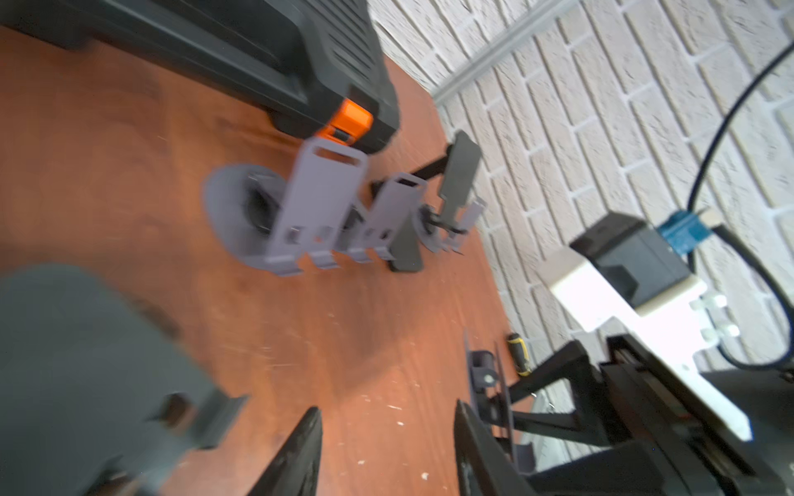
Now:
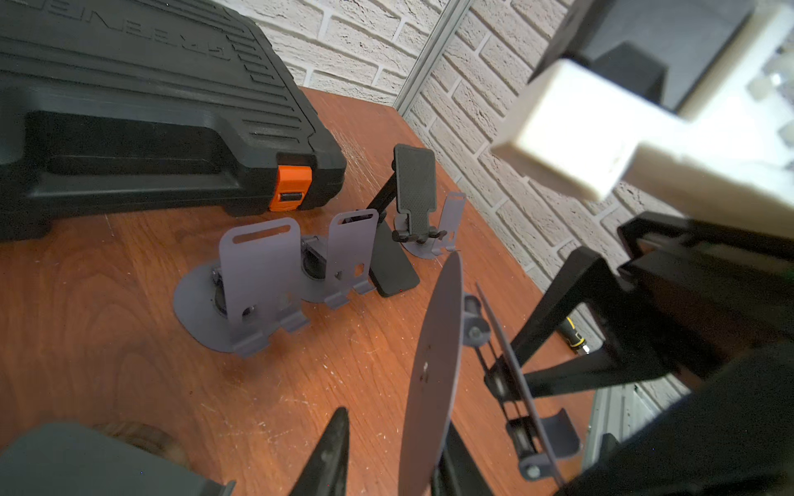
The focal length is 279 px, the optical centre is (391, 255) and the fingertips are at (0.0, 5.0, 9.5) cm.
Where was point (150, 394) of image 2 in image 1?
[162, 276]
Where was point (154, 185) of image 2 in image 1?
[223, 53]
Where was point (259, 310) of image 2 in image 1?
[301, 234]
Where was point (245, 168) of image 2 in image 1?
[318, 84]
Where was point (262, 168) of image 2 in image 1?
[334, 92]
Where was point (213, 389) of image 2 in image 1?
[225, 297]
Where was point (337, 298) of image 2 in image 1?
[359, 253]
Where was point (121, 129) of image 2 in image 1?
out of view
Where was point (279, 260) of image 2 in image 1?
[341, 192]
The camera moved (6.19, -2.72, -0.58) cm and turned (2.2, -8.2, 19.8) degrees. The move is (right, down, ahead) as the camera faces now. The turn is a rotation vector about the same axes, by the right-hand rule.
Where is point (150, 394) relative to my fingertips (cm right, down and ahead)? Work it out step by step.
In image 1: (162, 276)
Lens distortion: small
Corrected for the turn = (162, 276) rotated by (-2.2, 8.2, -19.8) degrees = (240, 348)
Disparity in x = 240 - 150 = 90 px
Pixels from centre = 240 - 391 = -151 px
Depth = (focal length × move right - pixels from centre × move ahead) / disparity = (279 × 6.19 - (-151) × (-0.58)) / 90 = (1727.01 - 87.58) / 90 = 1639.43 / 90 = 18.2 cm
Right of the camera ≈ -15.8 cm
Down from the camera ≈ 8.5 cm
Offset = (right, down, depth) - fingertips = (-15.8, 8.5, 18.2) - (0.0, 5.0, 9.5) = (-15.8, 3.5, 8.7) cm
Between the fingers? no
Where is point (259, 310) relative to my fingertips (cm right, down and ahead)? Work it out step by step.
In image 1: (301, 234)
Lens distortion: small
Corrected for the turn = (301, 234) rotated by (-2.2, 8.2, -19.8) degrees = (343, 269)
Disparity in x = 343 - 259 = 84 px
Pixels from centre = 343 - 391 = -48 px
Depth = (focal length × move right - pixels from centre × move ahead) / disparity = (279 × 6.19 - (-48) × (-0.58)) / 84 = (1727.01 - 27.84) / 84 = 1699.17 / 84 = 20.2 cm
Right of the camera ≈ -9.5 cm
Down from the camera ≈ 3.7 cm
Offset = (right, down, depth) - fingertips = (-9.5, 3.7, 20.2) - (0.0, 5.0, 9.5) = (-9.5, -1.3, 10.7) cm
Between the fingers? no
